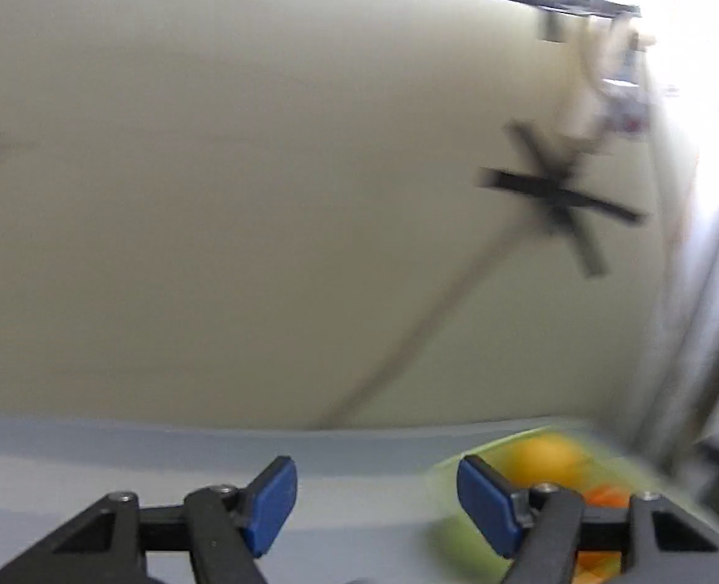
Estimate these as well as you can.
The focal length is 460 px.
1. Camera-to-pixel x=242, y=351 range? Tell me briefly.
I'd say 37.4 cm.
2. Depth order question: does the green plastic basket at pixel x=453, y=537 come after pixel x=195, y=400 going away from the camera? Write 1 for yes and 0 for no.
0
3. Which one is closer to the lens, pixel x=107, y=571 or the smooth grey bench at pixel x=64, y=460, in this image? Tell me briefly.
Going with pixel x=107, y=571.
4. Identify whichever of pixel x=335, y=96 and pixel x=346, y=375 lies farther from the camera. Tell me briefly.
I'd go with pixel x=346, y=375.
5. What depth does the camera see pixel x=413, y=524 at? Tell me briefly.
About 30.2 cm from the camera.
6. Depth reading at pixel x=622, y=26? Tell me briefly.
About 33.1 cm.
